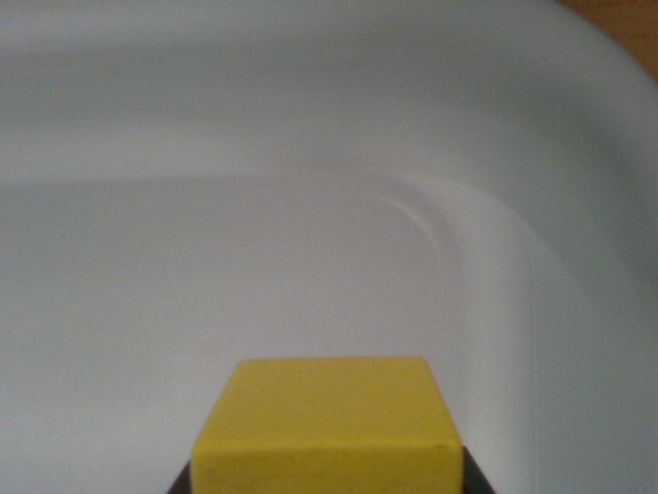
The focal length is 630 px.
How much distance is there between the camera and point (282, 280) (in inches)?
11.07

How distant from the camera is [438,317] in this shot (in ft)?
0.922

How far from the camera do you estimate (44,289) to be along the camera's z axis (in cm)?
28.6

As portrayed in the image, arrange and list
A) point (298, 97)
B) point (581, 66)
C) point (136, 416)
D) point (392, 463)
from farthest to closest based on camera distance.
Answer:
point (136, 416) > point (298, 97) > point (581, 66) > point (392, 463)

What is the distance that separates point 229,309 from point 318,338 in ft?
0.138

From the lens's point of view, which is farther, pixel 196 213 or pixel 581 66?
pixel 196 213

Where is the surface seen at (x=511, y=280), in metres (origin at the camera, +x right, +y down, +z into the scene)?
(0.077, 0.012, 0.274)

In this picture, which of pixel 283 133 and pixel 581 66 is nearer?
pixel 581 66

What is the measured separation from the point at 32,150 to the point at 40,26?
129mm

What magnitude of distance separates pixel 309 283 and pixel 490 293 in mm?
80

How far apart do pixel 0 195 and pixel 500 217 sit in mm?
218

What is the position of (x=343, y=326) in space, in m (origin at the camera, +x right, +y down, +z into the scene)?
(0.005, 0.033, 0.284)

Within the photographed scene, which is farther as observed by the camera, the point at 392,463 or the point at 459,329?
the point at 459,329

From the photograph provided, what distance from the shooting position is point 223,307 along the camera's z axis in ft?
0.932

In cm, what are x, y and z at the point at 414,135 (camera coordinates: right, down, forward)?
(3.5, -5.0, 26.7)

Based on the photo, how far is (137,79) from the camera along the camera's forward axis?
0.268 metres

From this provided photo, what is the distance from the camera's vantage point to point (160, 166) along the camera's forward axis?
274 millimetres

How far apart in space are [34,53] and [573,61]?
0.456 feet

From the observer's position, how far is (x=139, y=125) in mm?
271

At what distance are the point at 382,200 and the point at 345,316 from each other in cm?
5.5

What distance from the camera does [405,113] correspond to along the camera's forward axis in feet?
0.873

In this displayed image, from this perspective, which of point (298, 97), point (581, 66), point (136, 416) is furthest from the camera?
point (136, 416)

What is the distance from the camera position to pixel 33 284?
285mm
